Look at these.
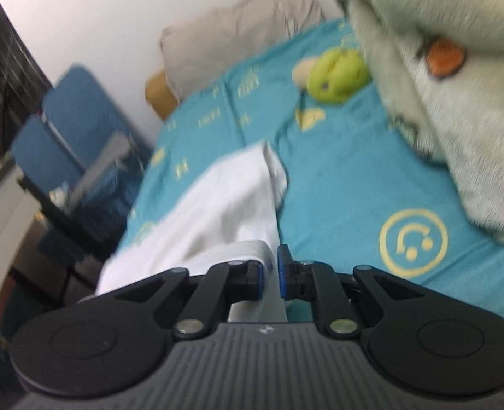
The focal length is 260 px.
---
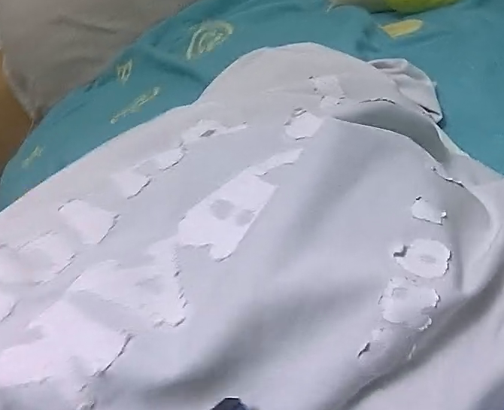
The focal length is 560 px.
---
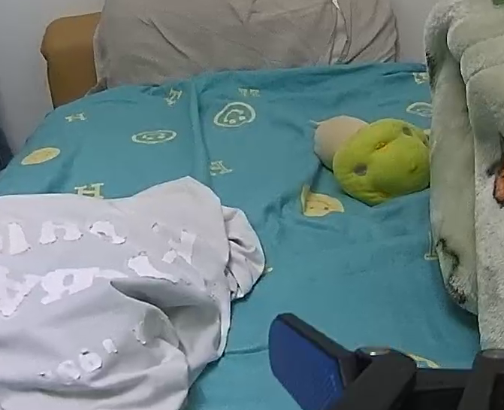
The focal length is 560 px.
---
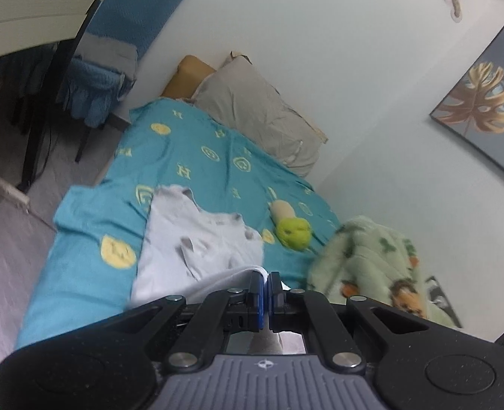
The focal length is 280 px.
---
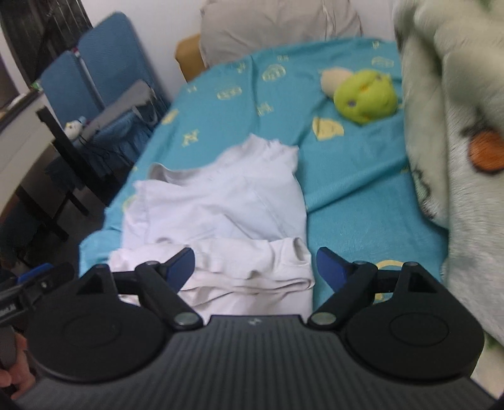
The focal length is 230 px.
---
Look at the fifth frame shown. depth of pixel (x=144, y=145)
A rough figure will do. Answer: 95 cm.
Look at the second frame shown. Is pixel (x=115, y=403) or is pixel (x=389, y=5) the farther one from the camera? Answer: Pixel (x=389, y=5).
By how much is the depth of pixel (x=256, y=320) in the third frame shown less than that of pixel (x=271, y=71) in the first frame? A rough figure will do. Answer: 25 cm.
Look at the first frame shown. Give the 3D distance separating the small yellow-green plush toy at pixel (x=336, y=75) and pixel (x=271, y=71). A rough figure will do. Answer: 37 cm.
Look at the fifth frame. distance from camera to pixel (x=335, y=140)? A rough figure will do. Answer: 38 cm.
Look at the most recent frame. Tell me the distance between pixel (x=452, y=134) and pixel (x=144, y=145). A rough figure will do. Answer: 106 cm.
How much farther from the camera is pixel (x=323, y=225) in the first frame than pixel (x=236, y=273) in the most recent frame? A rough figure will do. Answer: 7 cm.
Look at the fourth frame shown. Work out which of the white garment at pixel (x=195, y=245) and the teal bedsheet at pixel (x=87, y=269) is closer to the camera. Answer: The teal bedsheet.
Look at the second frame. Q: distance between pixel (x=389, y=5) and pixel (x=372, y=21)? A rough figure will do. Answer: 3 cm.
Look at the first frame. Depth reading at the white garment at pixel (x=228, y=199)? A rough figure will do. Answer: 34 cm.
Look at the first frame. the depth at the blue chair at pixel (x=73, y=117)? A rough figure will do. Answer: 112 cm.
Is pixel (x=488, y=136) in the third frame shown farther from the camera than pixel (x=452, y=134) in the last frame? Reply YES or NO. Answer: YES.
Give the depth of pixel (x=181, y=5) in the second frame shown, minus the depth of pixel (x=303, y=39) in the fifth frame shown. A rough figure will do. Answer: 27 cm.
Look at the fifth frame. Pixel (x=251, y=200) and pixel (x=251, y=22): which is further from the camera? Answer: Pixel (x=251, y=22).
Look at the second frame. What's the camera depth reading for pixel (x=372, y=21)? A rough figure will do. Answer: 57 cm.
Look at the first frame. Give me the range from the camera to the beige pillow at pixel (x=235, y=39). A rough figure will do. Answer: 86 cm.
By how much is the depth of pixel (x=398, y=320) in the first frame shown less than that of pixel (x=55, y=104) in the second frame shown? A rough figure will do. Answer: 98 cm.
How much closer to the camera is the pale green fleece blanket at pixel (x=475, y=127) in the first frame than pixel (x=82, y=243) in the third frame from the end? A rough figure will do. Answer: 33 cm.
